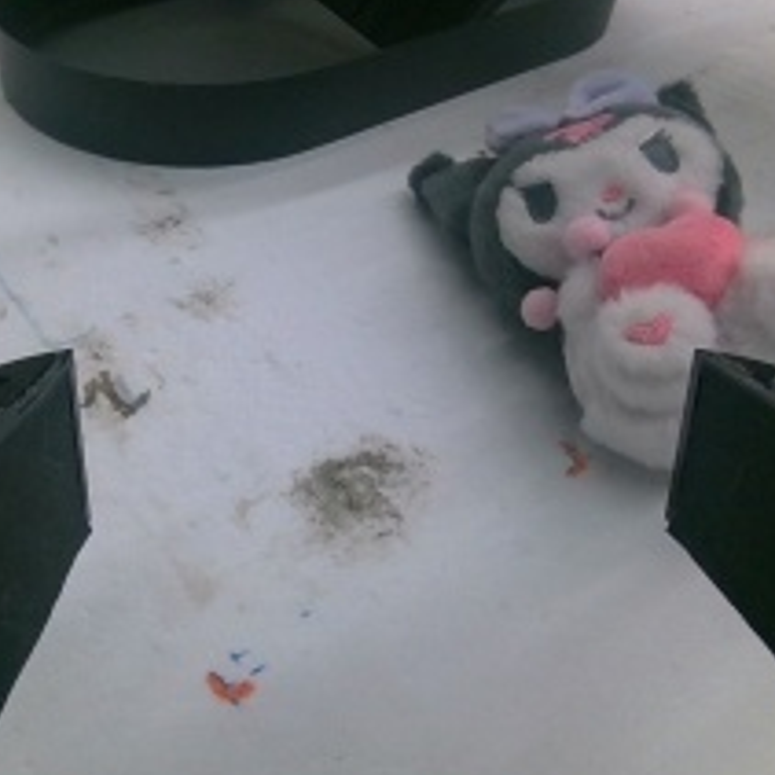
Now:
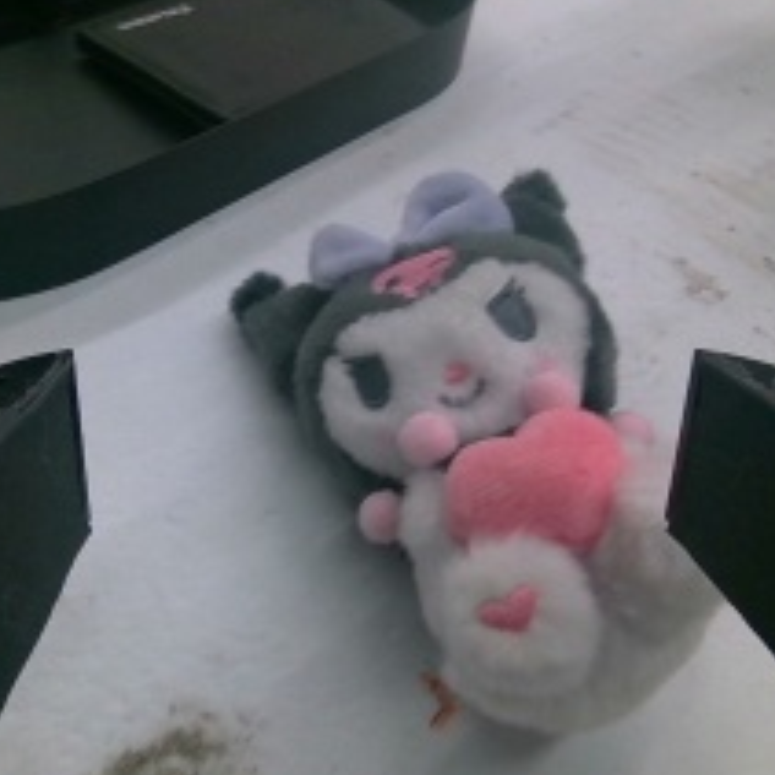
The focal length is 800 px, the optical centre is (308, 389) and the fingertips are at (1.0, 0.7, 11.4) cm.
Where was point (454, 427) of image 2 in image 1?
[608, 228]
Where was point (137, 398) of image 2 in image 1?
[331, 241]
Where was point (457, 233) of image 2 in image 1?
[614, 105]
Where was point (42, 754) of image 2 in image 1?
[264, 452]
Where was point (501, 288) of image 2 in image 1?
[652, 135]
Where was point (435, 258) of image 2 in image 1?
[595, 120]
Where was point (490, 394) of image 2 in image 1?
[638, 210]
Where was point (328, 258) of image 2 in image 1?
[504, 124]
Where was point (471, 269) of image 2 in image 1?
[628, 121]
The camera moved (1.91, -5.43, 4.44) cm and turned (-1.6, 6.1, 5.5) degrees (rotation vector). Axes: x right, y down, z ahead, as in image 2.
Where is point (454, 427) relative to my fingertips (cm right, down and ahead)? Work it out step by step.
Same point in image 1: (608, 228)
Lens distortion: small
Without the rotation = (608, 228) rotated by (1.6, -6.1, -5.5) degrees = (499, 187)
Parallax in y = 187 − 427 = -240 px
Pixels from centre = 187 − 389 = -202 px
Depth = (focal length × move down − pixels from centre × move ahead) ÷ parallax = (800 × (-5.43) − (-202) × 4.44) ÷ (-240) = (-4344 − (-896.88)) ÷ (-240) = -3447.12 ÷ (-240) = 14.4 cm
Right of the camera = (x − centre x) × depth ÷ focal length = (454 − 308) × 14.4 ÷ 800 = 2.6 cm
Down from the camera = (y − centre y) × depth ÷ focal length = (427 − 389) × 14.4 ÷ 800 = 0.7 cm
Offset = (right, down, depth) − fingertips = (2.6, 0.7, 14.4) − (1.0, 0.7, 11.4) = (1.6, 0.0, 3.0) cm
Between the fingers? no
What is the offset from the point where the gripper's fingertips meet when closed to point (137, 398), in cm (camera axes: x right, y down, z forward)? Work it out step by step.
Same point in image 1: (331, 241)
Lens distortion: small
Without the rotation = (331, 241) rotated by (1.6, -6.1, -5.5) degrees = (230, 220)
Parallax in y = 220 − 398 = -178 px
Pixels from centre = 220 − 389 = -169 px
Depth = (focal length × move down − pixels from centre × move ahead) ÷ parallax = (800 × (-5.43) − (-169) × 4.44) ÷ (-178) = (-4344 − (-750.36)) ÷ (-178) = -3593.64 ÷ (-178) = 20.2 cm
Right of the camera = (x − centre x) × depth ÷ focal length = (137 − 308) × 20.2 ÷ 800 = -4.3 cm
Down from the camera = (y − centre y) × depth ÷ focal length = (398 − 389) × 20.2 ÷ 800 = 0.2 cm
Offset = (right, down, depth) − fingertips = (-4.3, 0.2, 20.2) − (1.0, 0.7, 11.4) = (-5.3, -0.5, 8.8) cm
Between the fingers? no
